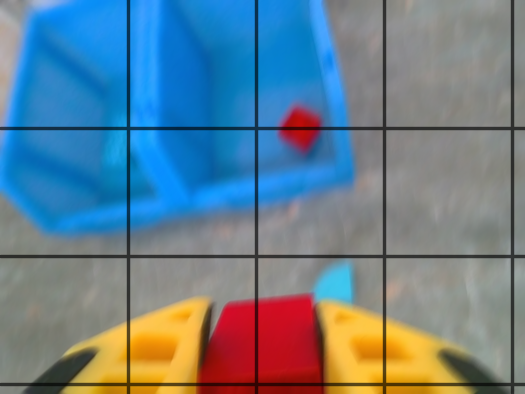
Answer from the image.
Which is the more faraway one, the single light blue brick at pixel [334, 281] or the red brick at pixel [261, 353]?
The single light blue brick.
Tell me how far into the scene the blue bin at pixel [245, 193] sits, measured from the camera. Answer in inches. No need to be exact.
11 in.
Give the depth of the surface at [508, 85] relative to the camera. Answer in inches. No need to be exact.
12 in.
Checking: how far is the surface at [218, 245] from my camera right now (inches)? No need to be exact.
13 in.
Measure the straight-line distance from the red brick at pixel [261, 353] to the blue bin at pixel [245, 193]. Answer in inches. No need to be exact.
8 in.
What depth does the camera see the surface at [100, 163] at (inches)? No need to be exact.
15 in.
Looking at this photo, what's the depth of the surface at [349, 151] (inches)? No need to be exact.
10 in.
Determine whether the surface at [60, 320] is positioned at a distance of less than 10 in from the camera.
No.
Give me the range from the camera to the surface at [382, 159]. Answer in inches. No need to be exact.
12 in.
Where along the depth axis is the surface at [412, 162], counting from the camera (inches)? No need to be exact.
12 in.
